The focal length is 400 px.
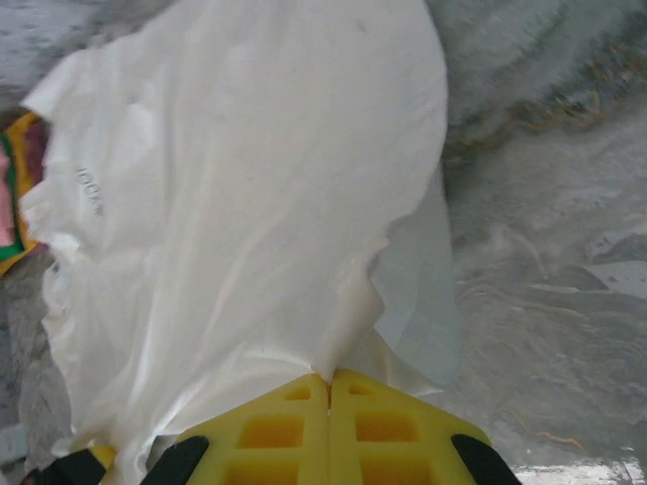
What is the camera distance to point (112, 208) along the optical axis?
499 millimetres

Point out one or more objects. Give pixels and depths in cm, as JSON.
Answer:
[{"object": "shirt", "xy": [233, 202], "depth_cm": 38.3}]

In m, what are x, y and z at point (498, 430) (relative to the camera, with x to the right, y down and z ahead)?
(0.108, 0.117, 0.244)

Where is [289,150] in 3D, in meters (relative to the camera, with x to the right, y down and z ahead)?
(-0.031, -0.081, 0.345)

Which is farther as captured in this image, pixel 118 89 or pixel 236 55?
pixel 118 89

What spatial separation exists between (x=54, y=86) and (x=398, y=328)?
0.64 meters

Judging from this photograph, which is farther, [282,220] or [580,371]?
[282,220]

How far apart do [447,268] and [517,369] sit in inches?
2.93

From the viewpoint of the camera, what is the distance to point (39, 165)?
0.63 metres

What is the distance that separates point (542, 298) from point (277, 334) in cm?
20.3

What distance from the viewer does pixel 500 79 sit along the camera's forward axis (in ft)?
0.82

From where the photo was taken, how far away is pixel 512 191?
0.24m

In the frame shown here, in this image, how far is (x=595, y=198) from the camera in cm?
22.0

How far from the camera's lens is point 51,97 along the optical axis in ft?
1.97

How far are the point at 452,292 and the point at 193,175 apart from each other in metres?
0.29

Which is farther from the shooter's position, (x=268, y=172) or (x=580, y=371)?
(x=268, y=172)

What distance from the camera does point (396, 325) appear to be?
0.885 feet

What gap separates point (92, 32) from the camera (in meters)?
0.57
